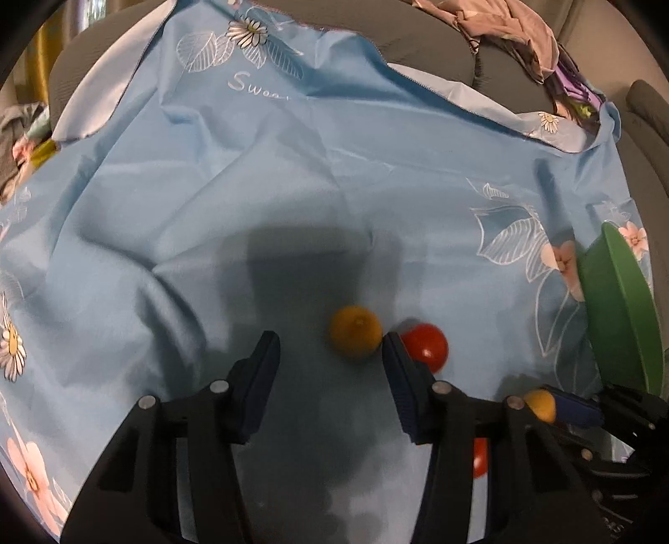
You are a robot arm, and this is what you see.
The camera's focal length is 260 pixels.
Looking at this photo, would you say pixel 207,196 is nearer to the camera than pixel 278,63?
Yes
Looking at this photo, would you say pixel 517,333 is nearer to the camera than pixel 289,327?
No
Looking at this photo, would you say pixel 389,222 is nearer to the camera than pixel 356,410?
No
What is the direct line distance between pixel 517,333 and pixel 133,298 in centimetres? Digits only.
23.1
